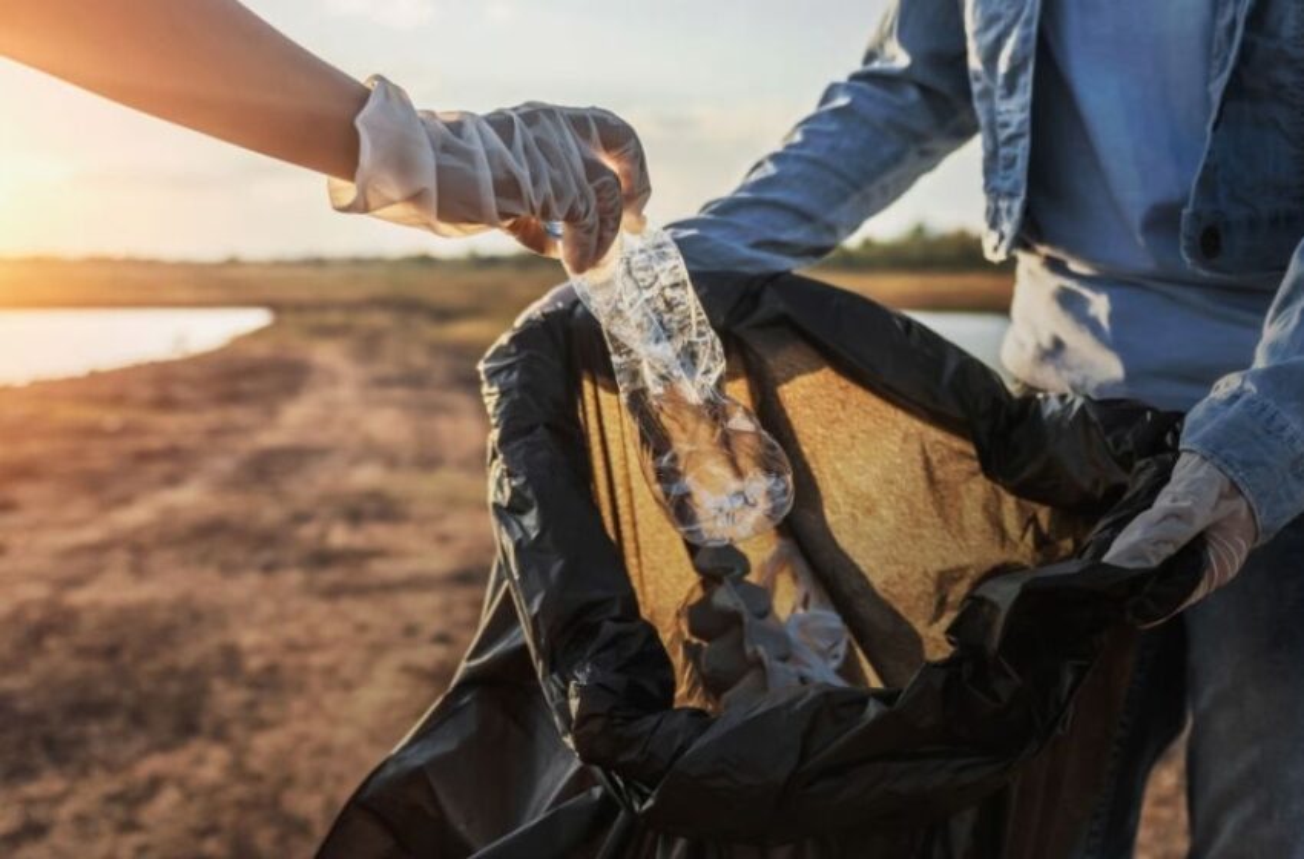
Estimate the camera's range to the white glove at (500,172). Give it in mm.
The depth is 1385mm.
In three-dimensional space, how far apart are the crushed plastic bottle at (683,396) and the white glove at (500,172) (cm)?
About 22.2cm.
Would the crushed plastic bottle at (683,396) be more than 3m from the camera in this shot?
nope
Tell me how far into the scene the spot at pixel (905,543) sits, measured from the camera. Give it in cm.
That's 159.9cm.
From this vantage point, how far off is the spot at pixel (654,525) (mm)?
About 1592mm from the camera.
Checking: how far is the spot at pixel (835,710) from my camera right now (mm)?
Looks like 1323mm.
